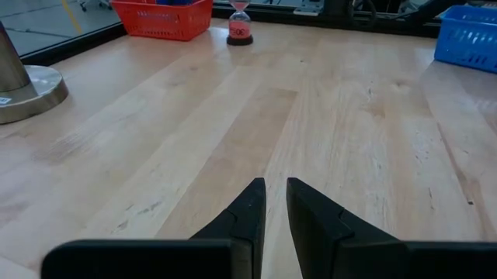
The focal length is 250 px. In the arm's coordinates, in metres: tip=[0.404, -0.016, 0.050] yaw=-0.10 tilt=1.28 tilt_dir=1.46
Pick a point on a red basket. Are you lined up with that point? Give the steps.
Red basket: at (163, 22)
Spot straight below the gripper: (265, 253)
Error right in the picture ≈ -0.158 m
Error up in the picture ≈ 0.379 m
Picture right, in the arm's axes = (cos(yaw), sin(yaw)) = (cos(-0.10), sin(-0.10)) = (0.995, -0.100)
Picture up, in the arm's axes = (-sin(yaw), cos(yaw)) = (0.100, 0.995)
Move = error right * picture right + error up * picture up = -0.158 * (0.995, -0.100) + 0.379 * (0.100, 0.995) = (-0.119, 0.393) m
New position = tip + move = (0.404, -0.016) + (-0.119, 0.393) = (0.285, 0.377) m
Length of the move = sqrt((-0.119)^2 + 0.393^2) = 0.411 m
Lined up (within 0.02 m)? 0.411 >= 0.02, so no
